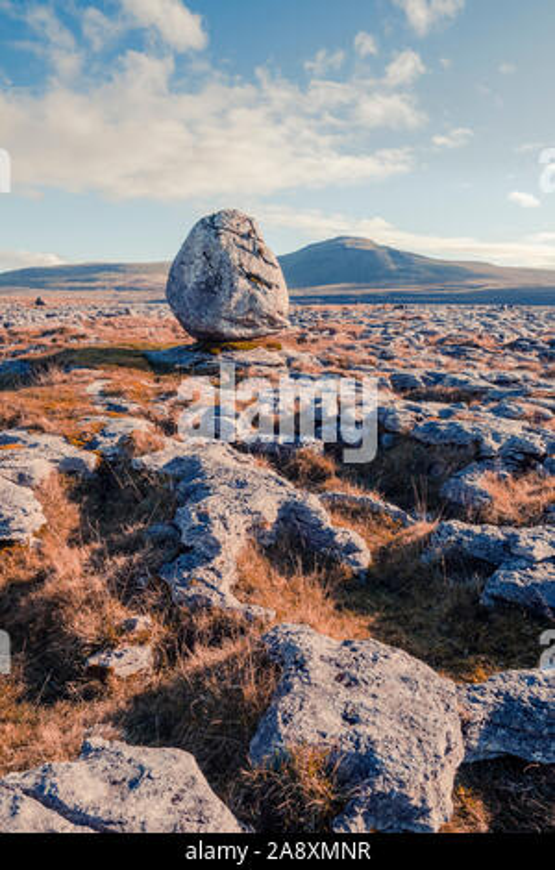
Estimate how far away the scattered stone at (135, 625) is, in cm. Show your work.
Endpoints: (122, 628), (151, 619)
Real span ≈ 34.3 cm
Span in pixels = √((151 − 122)² + (628 − 619)²) = 30 px
Focal length ≈ 470 px
Distance = focal length × real span ÷ span in pixels = 470 × 34.3 ÷ 30 = 537.4 cm
